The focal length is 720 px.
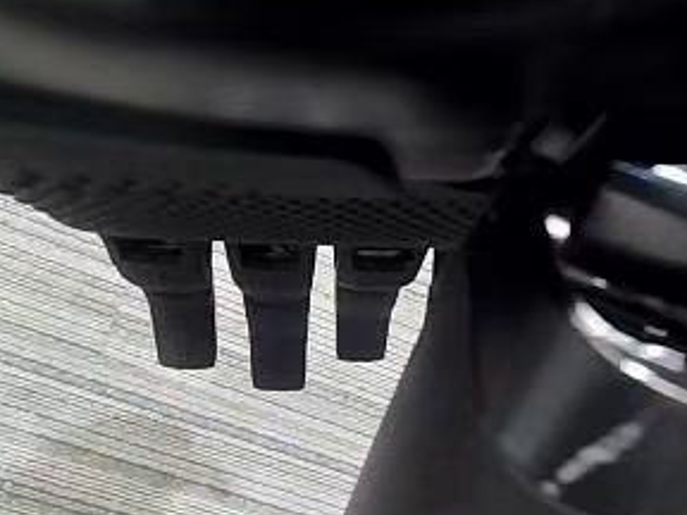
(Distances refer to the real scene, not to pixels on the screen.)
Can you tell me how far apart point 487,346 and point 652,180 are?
20mm

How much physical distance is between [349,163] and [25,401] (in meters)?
0.55

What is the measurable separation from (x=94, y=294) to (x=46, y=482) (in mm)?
152

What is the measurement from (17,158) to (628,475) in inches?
2.34

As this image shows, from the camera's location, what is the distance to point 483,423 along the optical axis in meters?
0.07

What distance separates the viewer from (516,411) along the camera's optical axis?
6.4cm

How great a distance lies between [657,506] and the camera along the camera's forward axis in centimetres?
6.0

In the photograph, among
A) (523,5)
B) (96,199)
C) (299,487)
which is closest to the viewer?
(523,5)

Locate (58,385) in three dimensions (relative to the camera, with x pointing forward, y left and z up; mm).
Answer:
(560, 220, -99)

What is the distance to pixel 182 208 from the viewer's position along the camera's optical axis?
7.8 centimetres

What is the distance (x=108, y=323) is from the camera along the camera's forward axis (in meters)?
0.59

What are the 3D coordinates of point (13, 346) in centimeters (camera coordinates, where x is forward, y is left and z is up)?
(55.9, 25.2, -6.9)

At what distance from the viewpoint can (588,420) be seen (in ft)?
0.20

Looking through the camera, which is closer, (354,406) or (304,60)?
(304,60)

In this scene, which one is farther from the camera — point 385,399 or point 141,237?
point 385,399

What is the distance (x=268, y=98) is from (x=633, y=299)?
0.117 feet

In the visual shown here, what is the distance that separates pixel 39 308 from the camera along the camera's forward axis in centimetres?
57.5

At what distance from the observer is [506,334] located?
66 millimetres

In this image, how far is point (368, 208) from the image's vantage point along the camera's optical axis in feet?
0.24

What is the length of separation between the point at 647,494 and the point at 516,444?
12mm

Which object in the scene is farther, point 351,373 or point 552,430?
point 351,373

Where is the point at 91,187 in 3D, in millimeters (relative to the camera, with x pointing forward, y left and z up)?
(73, 24, 6)

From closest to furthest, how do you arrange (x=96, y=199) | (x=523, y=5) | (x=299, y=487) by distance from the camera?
(x=523, y=5), (x=96, y=199), (x=299, y=487)
